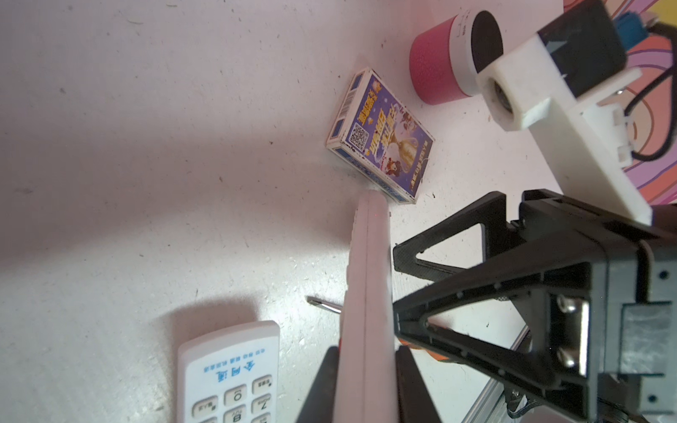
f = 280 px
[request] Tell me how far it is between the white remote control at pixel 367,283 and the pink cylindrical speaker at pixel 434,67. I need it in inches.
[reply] approx. 7.6 inches
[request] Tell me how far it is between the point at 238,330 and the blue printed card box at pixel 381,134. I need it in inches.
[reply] approx. 5.8 inches
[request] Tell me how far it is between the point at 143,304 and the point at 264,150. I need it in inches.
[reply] approx. 3.8 inches
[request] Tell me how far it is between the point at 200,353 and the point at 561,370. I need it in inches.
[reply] approx. 6.2 inches
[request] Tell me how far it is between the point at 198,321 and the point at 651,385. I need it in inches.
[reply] approx. 7.9 inches
